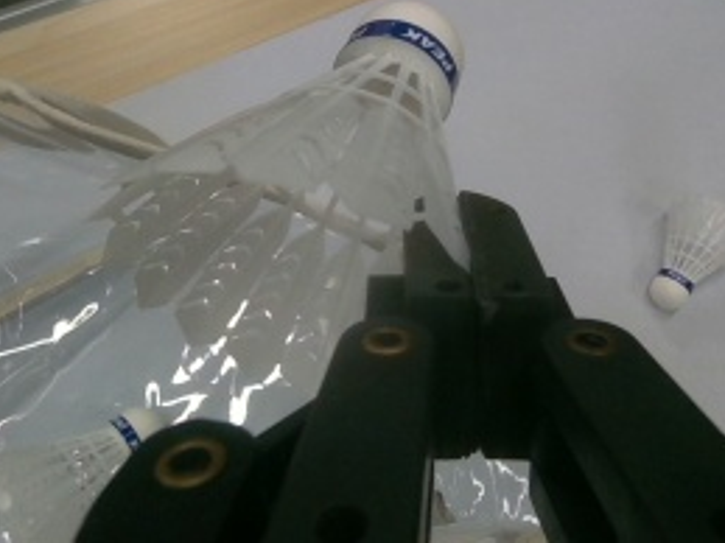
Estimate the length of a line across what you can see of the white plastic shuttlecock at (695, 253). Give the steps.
Actual span ≈ 4.5 cm
Opposite edges: (667, 221), (711, 272)
Span in the image = √((711 − 667)² + (272 − 221)²) = 67 px
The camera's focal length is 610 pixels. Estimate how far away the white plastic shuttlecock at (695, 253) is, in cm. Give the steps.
Distance = focal length × actual span ÷ span in the image = 610 × 4.5 ÷ 67 = 41.0 cm
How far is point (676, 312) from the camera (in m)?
0.428
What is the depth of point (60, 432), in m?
0.311
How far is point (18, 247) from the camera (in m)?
0.344
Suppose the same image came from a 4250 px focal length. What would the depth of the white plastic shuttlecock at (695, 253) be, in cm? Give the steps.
Distance = focal length × actual span ÷ span in the image = 4250 × 4.5 ÷ 67 = 285.4 cm
